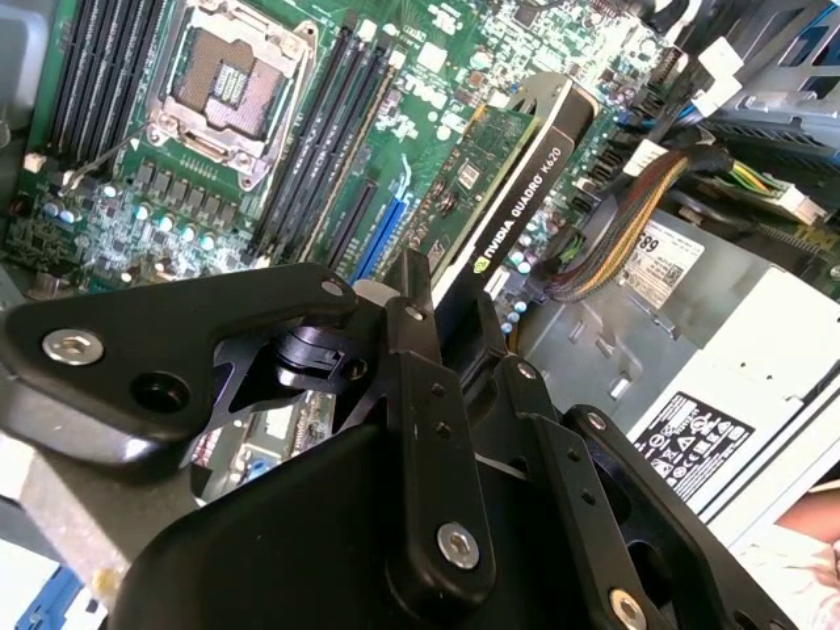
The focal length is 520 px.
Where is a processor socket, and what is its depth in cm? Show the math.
Location: (234, 71)
Edges: (159, 67), (295, 111)
Size in the image = √((295 − 159)² + (111 − 67)²) = 143 px
Physical size ≈ 7.7 cm
Depth = focal length × physical size / size in the image = 520 × 7.7 / 143 = 28.0 cm
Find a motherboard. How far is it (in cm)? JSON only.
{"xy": [214, 137], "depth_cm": 30.2}
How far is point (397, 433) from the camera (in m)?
0.082
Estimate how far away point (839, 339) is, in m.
0.227
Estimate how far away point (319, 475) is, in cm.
7.3
